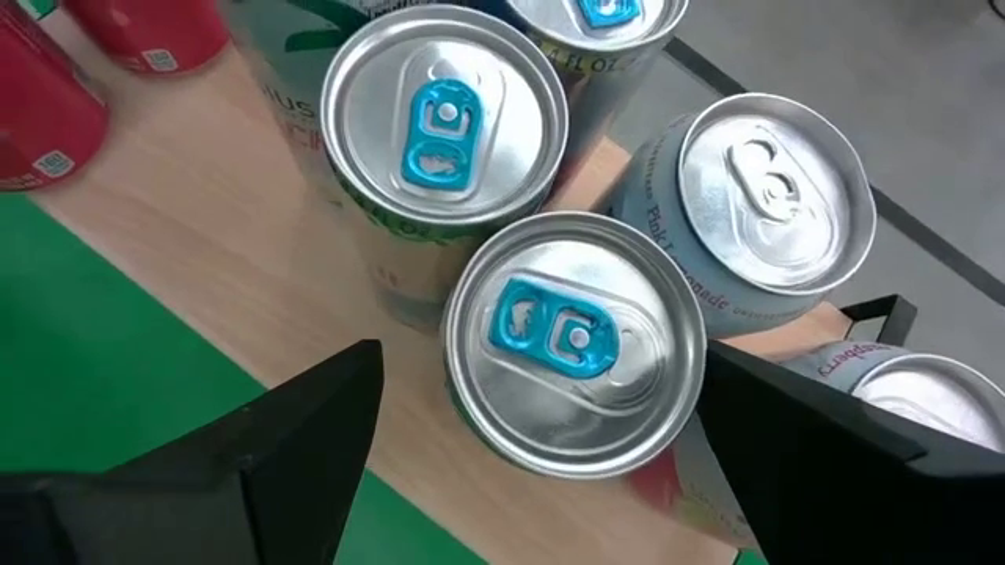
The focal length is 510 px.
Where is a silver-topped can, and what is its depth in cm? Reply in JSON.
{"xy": [573, 335], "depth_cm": 9.8}
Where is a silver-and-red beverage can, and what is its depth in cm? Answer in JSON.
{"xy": [54, 110], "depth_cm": 18.8}
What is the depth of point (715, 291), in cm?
12.6
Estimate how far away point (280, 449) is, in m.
0.063
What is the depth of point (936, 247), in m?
1.485
